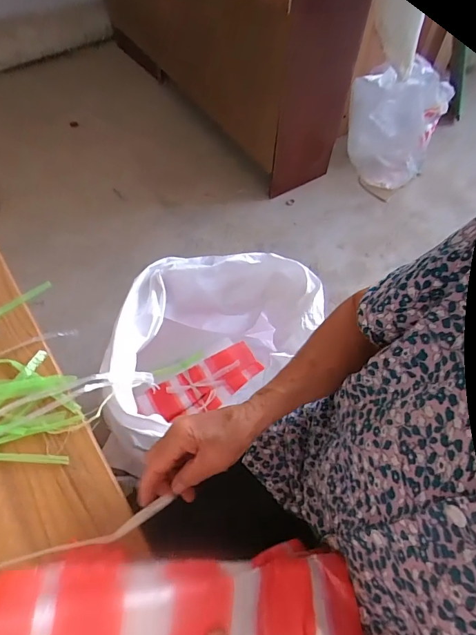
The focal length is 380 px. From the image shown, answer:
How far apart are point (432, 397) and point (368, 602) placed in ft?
0.627

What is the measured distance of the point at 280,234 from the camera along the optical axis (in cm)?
111.8

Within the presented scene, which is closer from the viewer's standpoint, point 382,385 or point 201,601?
point 201,601

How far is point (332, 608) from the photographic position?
33.0cm

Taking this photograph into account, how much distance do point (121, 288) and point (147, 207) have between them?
263 millimetres

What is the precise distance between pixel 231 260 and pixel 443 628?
0.529 metres

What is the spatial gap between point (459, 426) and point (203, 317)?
58.2 centimetres

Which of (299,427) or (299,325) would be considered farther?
(299,325)

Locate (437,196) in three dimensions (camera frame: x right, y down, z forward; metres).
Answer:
(0.606, -0.368, 1.167)

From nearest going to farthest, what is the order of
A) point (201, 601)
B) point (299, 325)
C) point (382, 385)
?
1. point (201, 601)
2. point (382, 385)
3. point (299, 325)

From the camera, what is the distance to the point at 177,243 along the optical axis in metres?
1.099

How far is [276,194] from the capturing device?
47.24 inches

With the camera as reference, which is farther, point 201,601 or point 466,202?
point 466,202

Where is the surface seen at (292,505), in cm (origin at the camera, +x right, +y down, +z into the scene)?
(6.1, 21.2, 43.2)

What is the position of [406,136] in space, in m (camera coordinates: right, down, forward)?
(0.472, -0.507, 1.076)

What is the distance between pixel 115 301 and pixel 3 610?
88.1cm

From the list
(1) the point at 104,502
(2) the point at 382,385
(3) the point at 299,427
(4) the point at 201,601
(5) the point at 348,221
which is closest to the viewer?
(4) the point at 201,601

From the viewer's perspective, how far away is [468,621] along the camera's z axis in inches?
9.40

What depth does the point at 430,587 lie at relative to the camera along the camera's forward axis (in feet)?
0.859

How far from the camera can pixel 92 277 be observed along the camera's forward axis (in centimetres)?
107.6

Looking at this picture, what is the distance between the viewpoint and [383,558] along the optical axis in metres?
0.305

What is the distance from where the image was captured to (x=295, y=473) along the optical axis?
431mm

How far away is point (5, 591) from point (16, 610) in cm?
1.6
